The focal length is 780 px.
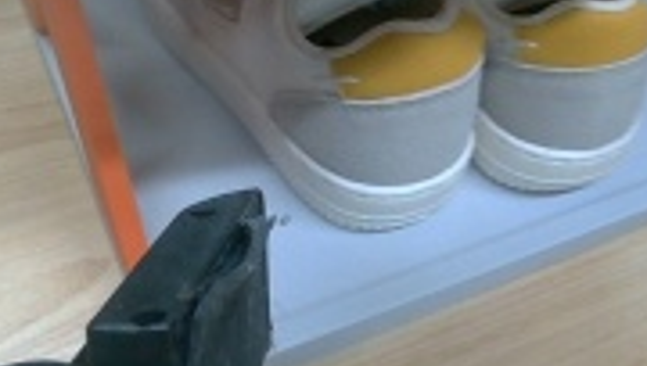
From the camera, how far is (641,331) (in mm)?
237

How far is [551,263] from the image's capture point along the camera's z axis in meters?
0.250

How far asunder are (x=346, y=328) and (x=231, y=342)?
140mm

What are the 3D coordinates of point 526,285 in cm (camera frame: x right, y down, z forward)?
(6.5, 3.3, 24.4)

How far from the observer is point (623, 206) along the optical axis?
25.5 centimetres

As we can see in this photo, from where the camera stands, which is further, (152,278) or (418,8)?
(418,8)

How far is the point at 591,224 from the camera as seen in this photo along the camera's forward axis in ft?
0.821

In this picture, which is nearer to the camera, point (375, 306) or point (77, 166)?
point (375, 306)

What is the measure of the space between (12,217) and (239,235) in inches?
6.90

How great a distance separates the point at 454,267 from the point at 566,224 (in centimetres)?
4.4

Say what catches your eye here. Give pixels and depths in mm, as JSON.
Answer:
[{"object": "sneakers", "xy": [389, 44], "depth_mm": 199}]

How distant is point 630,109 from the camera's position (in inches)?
9.09

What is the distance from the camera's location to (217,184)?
24.6 centimetres

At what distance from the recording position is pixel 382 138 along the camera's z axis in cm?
21.2

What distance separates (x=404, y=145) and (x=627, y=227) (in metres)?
0.096

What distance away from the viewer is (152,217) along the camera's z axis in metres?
0.236

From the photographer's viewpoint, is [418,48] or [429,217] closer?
[418,48]

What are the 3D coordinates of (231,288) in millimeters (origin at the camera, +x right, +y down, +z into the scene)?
(-9, 11, 81)
